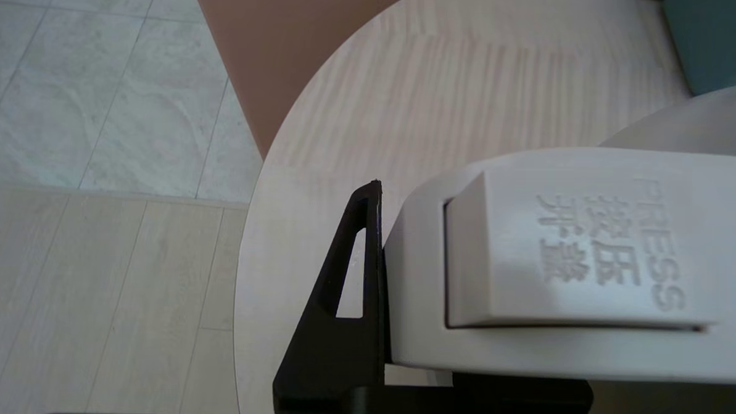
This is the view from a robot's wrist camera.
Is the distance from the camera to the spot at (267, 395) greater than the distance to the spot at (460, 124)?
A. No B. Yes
A
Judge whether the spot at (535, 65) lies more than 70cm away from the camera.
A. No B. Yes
A
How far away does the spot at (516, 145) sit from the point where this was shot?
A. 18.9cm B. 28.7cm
B
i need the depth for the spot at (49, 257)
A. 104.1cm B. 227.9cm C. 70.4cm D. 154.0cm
A
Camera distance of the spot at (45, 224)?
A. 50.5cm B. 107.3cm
B
